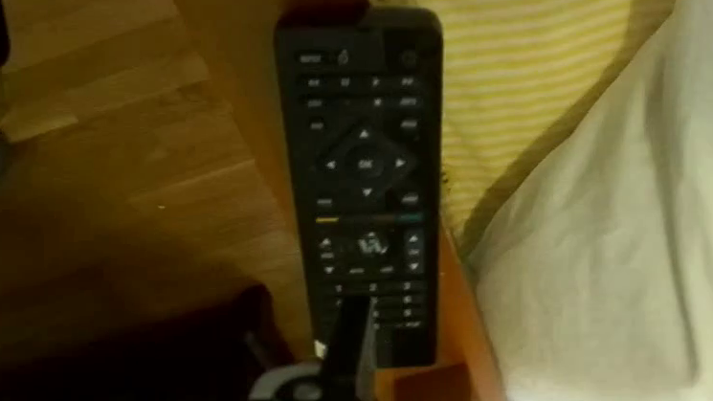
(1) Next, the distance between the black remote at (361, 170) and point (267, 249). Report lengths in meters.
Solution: 1.314 m
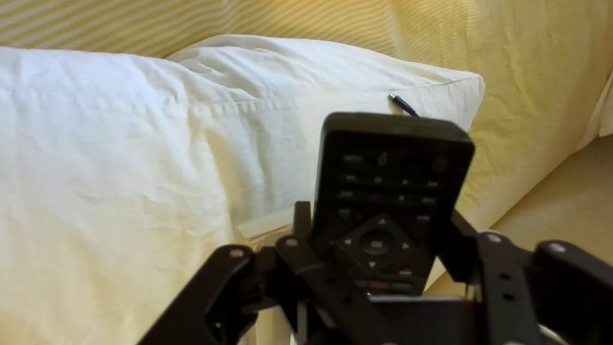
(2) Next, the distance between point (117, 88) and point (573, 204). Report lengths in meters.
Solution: 1.464 m
